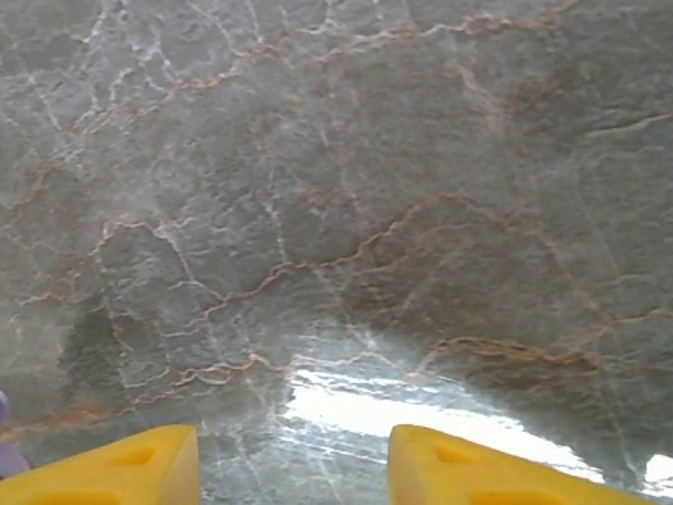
Given the spot at column 475, row 214 and the spot at column 99, row 458, return the one farther from the camera. Tell me briefly. Answer: The spot at column 475, row 214, I'd say.
Given the spot at column 176, row 194 and the spot at column 492, row 61, return the one farther from the camera. Tell me briefly. Answer: The spot at column 176, row 194, I'd say.
Estimate how far from the lens the spot at column 653, row 325 is. I need it in millimeters. Tell me briefly. Answer: Somewhere near 96 millimeters.
Give the 3D distance separating the spot at column 568, row 26 and the spot at column 492, row 61. I need it in millimeters. Tell me briefly. Answer: Roughly 12 millimeters.
Depth estimate for the spot at column 568, row 26, please. I need it in millimeters. Tell me briefly. Answer: The camera is 90 millimeters from the spot at column 568, row 26.
depth from camera for the spot at column 544, row 441
I need it in millimeters. Tell me briefly. Answer: Approximately 107 millimeters.
